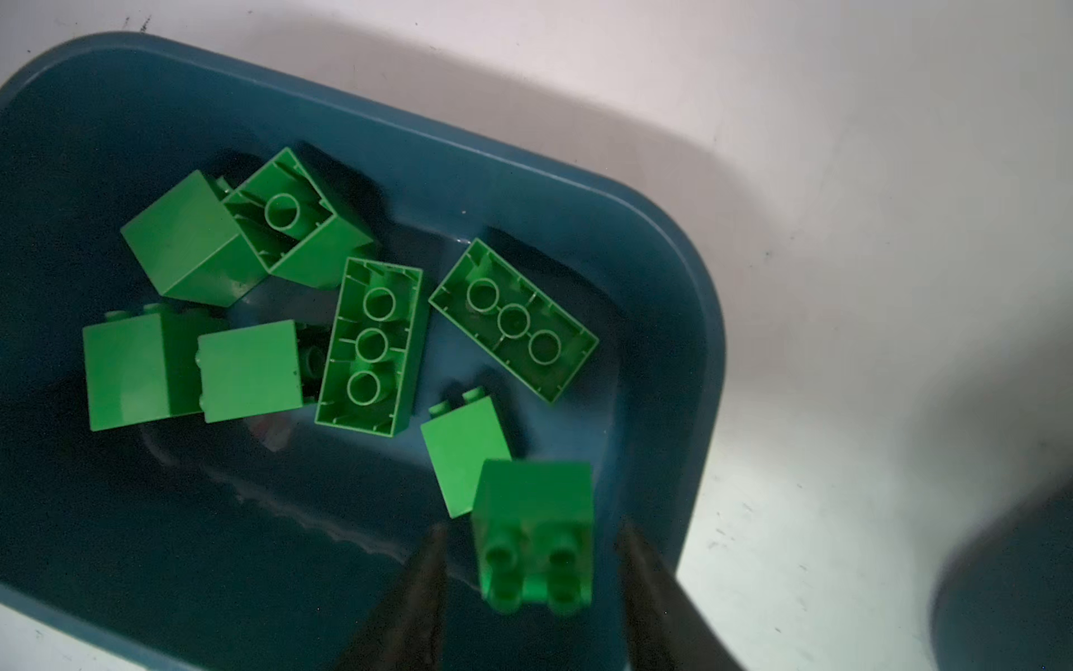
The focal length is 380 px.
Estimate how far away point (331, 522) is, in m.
0.17
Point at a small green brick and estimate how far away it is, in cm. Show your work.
Location: (464, 434)
Edges: (433, 464), (504, 439)
Size in the image = sqrt((504 - 433)**2 + (464 - 439)**2) = 75 px
True size ~ 3.1 cm
Depth = focal length * true size / size in the image = 380 * 3.1 / 75 = 15.7 cm
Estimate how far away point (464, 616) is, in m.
0.15
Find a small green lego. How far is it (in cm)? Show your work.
Location: (143, 381)
Edges: (145, 305), (166, 417)
Size in the image = sqrt((166 - 145)**2 + (417 - 305)**2) = 114 px
True size ~ 4.2 cm
Depth = focal length * true size / size in the image = 380 * 4.2 / 114 = 14.0 cm
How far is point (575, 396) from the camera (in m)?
0.17
